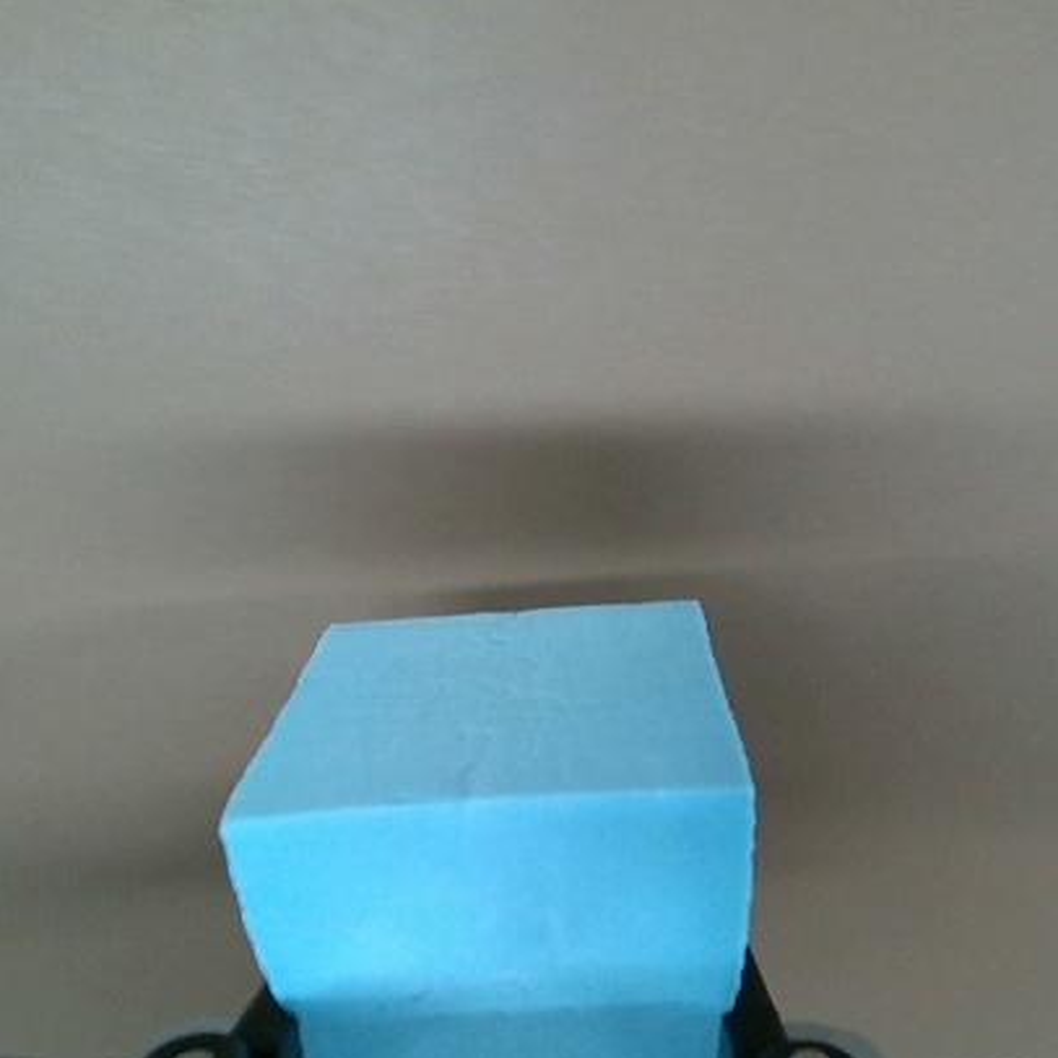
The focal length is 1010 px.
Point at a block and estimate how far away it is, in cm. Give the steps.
Position in the image: (490, 814)
Endpoints: (246, 917), (749, 882)
Span in pixels = sqrt((749 - 246)**2 + (917 - 882)**2) = 504 px
Real span ~ 6.2 cm
Distance from the camera = focal length * real span / span in pixels = 1010 * 6.2 / 504 = 12.4 cm
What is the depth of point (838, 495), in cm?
24.3
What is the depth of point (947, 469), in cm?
24.5
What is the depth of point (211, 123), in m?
0.21
